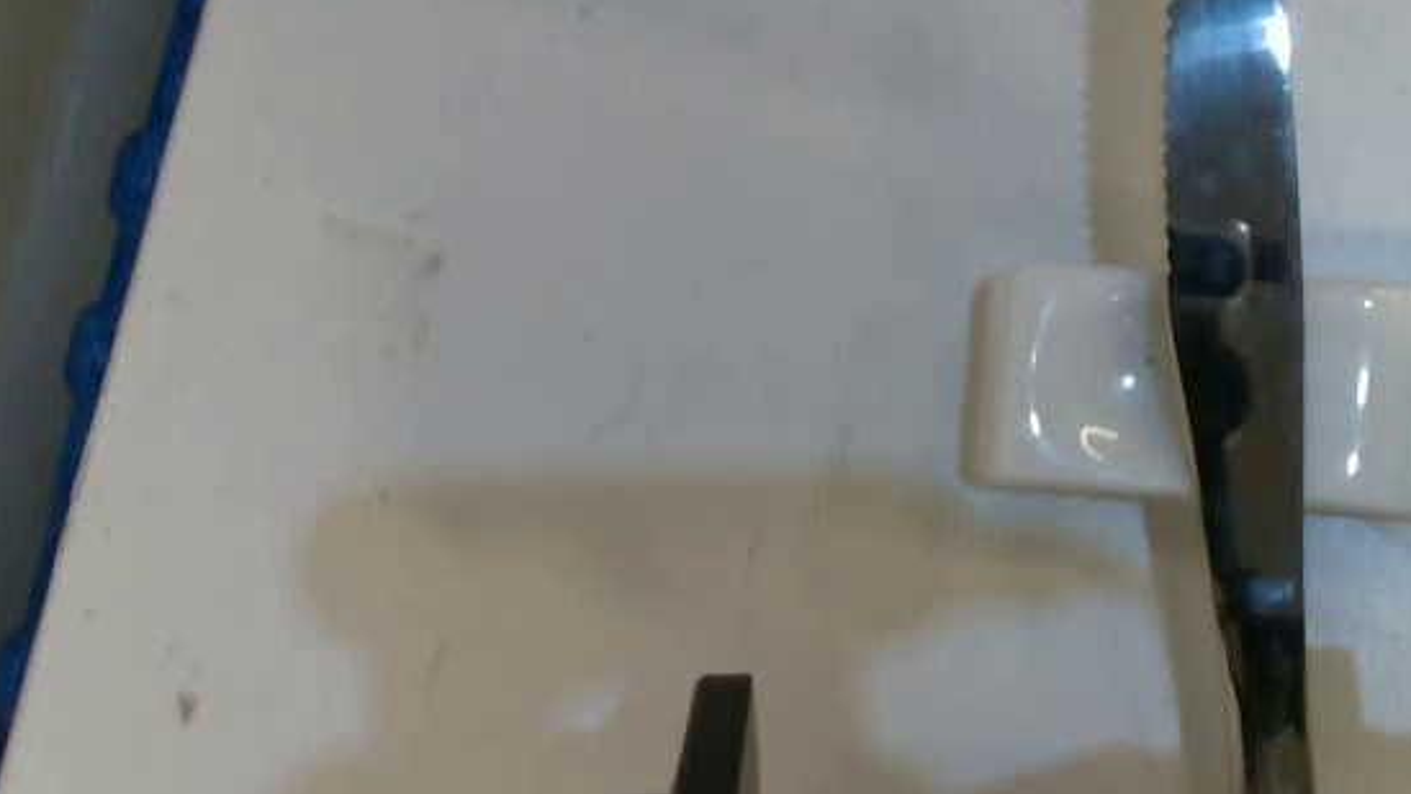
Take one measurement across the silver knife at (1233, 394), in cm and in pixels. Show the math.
Actual size ≈ 1.5 cm
Opposite edges: (1185, 397), (1300, 392)
Size in pixels = √((1300 − 1185)² + (397 − 392)²) = 115 px
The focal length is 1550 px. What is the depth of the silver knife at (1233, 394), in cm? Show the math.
Distance = focal length × actual size ÷ size in pixels = 1550 × 1.5 ÷ 115 = 20.2 cm
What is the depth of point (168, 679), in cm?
24.0
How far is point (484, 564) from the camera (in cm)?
23.6
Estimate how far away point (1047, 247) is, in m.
0.230
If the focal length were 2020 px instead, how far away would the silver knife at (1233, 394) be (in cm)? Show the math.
Distance = focal length × actual size ÷ size in pixels = 2020 × 1.5 ÷ 115 = 26.3 cm
